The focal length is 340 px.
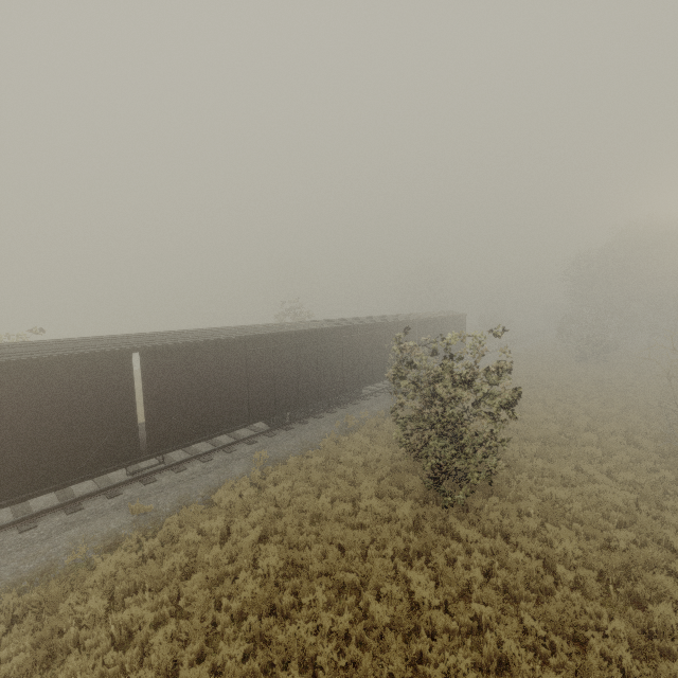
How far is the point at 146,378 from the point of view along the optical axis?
424 inches

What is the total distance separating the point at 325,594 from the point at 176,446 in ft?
22.6

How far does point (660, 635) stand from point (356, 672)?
5.94m

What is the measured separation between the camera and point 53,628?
7.09 m

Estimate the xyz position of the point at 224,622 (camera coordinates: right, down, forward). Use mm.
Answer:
(-2396, 5907, 7066)

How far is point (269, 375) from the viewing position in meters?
14.5

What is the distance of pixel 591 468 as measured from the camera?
1291 cm

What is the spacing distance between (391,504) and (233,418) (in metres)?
6.64

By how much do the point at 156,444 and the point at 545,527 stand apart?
12.3 metres

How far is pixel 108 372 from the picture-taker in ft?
32.8

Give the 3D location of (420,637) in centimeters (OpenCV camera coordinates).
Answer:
(160, 589, 670)

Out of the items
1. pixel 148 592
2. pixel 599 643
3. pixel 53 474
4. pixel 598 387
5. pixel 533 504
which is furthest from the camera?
pixel 598 387

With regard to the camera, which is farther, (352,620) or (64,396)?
(64,396)

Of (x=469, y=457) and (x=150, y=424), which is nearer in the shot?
(x=469, y=457)

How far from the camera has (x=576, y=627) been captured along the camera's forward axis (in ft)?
21.7

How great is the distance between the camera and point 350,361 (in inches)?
728

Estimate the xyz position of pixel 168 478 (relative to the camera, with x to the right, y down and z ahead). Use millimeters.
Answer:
(-5976, 4896, 11914)

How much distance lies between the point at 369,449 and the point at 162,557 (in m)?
8.89

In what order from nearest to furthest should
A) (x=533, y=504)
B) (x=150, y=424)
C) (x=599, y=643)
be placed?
(x=599, y=643) → (x=533, y=504) → (x=150, y=424)

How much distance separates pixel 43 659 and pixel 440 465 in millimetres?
9353

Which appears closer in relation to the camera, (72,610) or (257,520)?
(72,610)

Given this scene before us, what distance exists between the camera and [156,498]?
11.0 m
